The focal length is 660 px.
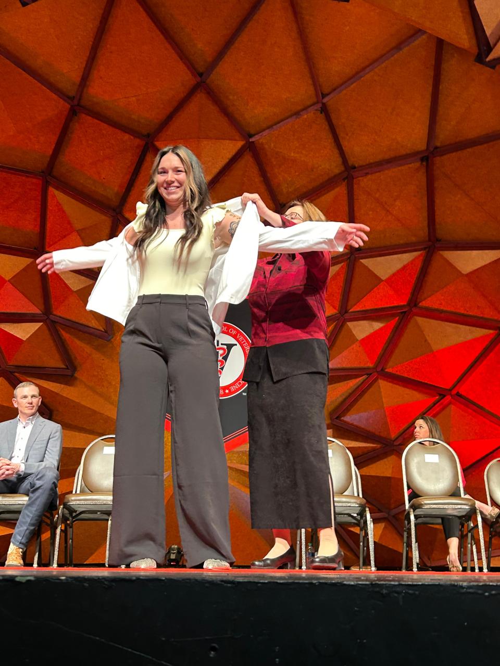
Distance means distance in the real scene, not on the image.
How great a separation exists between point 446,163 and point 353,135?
1.16 metres

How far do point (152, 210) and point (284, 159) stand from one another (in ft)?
19.4

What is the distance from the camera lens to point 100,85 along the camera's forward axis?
766 centimetres

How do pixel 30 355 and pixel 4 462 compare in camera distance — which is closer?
pixel 4 462

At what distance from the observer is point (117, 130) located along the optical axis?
805 cm

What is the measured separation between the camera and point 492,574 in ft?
5.13

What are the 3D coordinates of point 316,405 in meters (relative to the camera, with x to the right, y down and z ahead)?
(0.31, 0.33, 3.06)

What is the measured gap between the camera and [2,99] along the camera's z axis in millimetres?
7520

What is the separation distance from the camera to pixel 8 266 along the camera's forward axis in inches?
331

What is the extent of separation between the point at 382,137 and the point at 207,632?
24.6ft

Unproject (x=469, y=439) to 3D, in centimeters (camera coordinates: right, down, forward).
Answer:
(291, 141, 877)

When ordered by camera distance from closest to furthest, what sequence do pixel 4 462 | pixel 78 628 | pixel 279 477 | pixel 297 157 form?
pixel 78 628
pixel 279 477
pixel 4 462
pixel 297 157

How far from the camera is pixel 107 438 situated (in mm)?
6547

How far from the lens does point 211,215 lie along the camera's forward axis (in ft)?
9.21

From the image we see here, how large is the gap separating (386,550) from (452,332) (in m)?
3.02

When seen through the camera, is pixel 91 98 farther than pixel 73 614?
Yes

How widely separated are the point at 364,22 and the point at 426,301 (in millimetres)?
3540

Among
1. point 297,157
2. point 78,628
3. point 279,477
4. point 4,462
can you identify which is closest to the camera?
point 78,628

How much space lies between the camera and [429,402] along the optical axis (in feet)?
29.2

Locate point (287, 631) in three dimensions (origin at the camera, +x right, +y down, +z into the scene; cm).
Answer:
(8, 61, 134)

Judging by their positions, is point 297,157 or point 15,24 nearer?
point 15,24

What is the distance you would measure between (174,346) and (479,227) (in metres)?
6.67

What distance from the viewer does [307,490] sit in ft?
9.64
